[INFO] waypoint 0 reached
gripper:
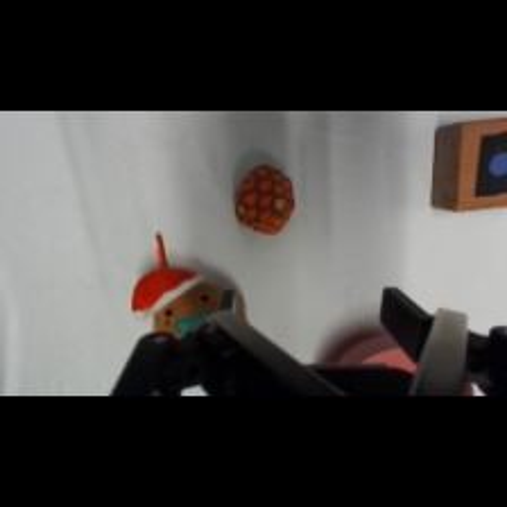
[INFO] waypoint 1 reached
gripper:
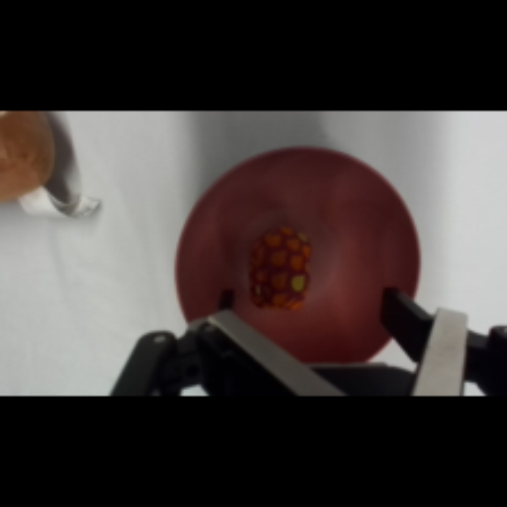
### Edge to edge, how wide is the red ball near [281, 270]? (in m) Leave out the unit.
0.04

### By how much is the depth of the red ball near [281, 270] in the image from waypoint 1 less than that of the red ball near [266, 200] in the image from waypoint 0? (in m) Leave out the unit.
0.06

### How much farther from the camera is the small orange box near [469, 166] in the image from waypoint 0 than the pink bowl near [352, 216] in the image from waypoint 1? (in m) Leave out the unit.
0.05

